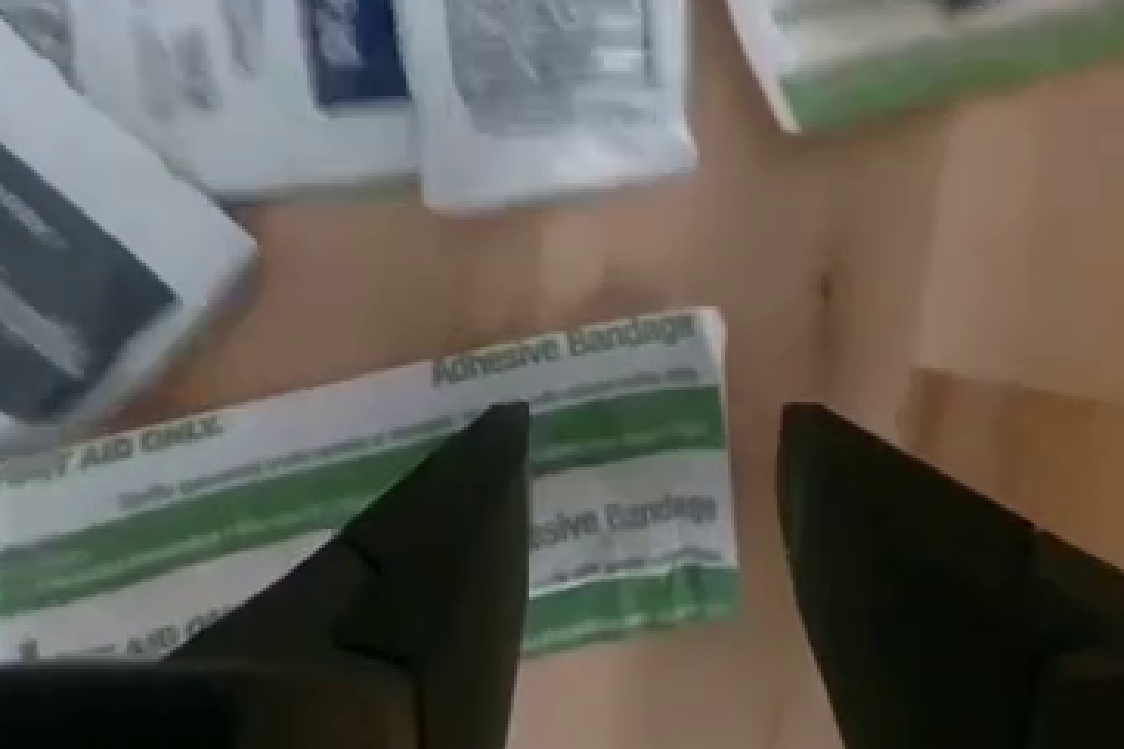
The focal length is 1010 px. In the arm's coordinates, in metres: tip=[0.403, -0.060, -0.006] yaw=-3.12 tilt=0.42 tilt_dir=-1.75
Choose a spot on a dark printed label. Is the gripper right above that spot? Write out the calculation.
Dark printed label: at (13, 286)
Spot straight below the gripper: (666, 441)
Offset right in the picture ≈ -0.067 m
Offset up in the picture ≈ 0.015 m
Picture right, in the arm's axes = (cos(yaw), sin(yaw)) = (cos(-3.12), sin(-3.12)) = (-1.000, -0.022)
Picture up, in the arm's axes = (-sin(yaw), cos(yaw)) = (0.022, -1.000)
Move = offset right · picture right + offset up · picture up = -0.067 · (-1.000, -0.022) + 0.015 · (0.022, -1.000) = (0.067, -0.014) m
Target = tip + move = (0.403, -0.060) + (0.067, -0.014) = (0.470, -0.074) m
Length of the move = √(0.067² + (-0.014)²) = 0.068 m
Lined up (within 0.02 m)? 0.068 ≥ 0.02, so no
